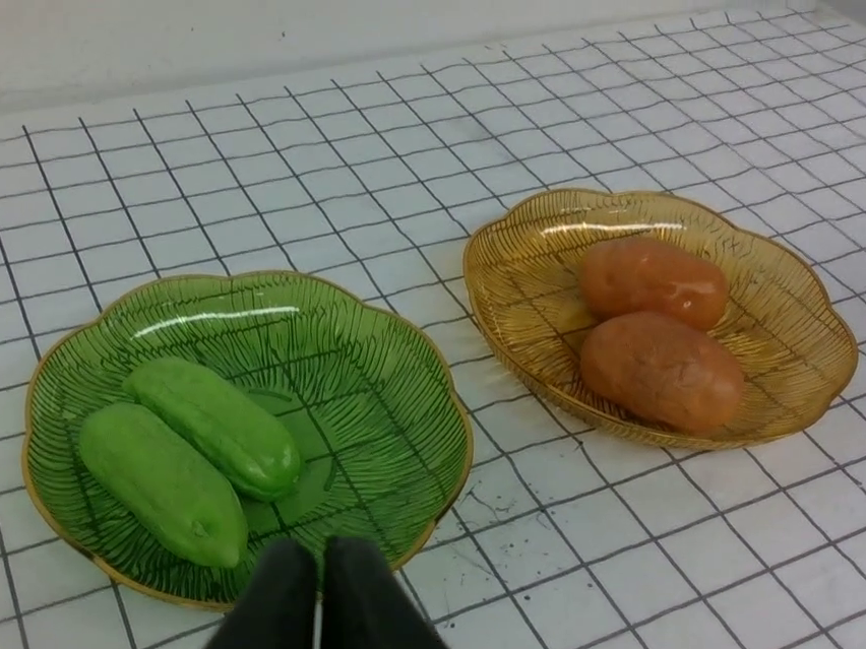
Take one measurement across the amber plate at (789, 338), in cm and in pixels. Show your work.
Actual size ≈ 24.6 cm
Opposite edges: (477, 231), (827, 406)
Apparent size = sqrt((827 - 477)^2 + (406 - 231)^2) = 391 px
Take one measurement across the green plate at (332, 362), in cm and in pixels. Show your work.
Actual size ≈ 25.0 cm
Opposite edges: (27, 484), (451, 381)
Apparent size = sqrt((451 - 27)^2 + (484 - 381)^2) = 436 px
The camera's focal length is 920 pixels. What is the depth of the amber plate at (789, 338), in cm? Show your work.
Depth = focal length * actual size / apparent size = 920 * 24.6 / 391 = 57.9 cm
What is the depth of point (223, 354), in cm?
58.8
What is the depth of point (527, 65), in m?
0.916
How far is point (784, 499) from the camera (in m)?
0.546
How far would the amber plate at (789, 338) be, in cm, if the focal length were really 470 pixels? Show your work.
Depth = focal length * actual size / apparent size = 470 * 24.6 / 391 = 29.6 cm
